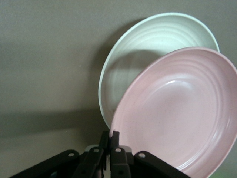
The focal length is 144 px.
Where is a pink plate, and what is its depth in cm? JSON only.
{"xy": [177, 111], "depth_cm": 17.6}
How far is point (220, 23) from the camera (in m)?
0.225
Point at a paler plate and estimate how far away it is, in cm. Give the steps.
Position in the image: (155, 48)
Edges: (98, 93), (201, 22)
Span in pixels = √((201 - 98)² + (93 - 22)²) = 125 px
True span ≈ 16.1 cm
Depth = focal length × true span / span in pixels = 144 × 16.1 / 125 = 18.5 cm
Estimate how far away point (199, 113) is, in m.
0.182
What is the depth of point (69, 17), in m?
0.165
